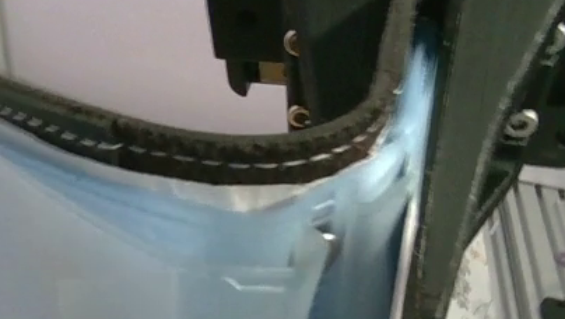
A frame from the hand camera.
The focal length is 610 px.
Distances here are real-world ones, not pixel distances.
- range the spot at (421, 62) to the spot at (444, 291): 0.04 m
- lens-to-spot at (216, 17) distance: 0.15 m
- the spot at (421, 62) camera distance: 0.10 m
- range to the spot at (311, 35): 0.11 m
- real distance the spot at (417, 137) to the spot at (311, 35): 0.03 m
